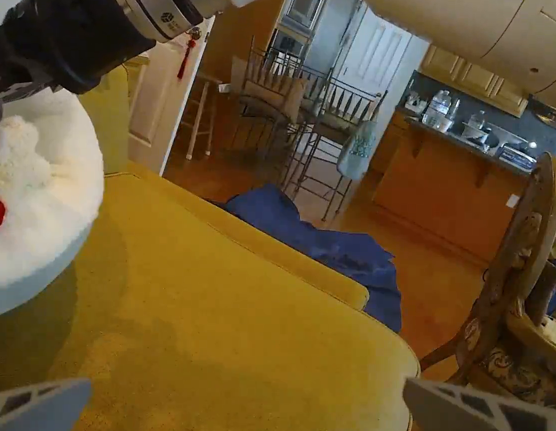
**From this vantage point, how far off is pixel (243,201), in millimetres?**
2985

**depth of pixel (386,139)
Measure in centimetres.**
476.8

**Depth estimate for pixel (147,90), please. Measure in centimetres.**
272.2

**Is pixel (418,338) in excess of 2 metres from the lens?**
Yes

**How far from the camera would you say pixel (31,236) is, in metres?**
0.395

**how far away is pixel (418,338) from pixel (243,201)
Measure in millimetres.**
1278

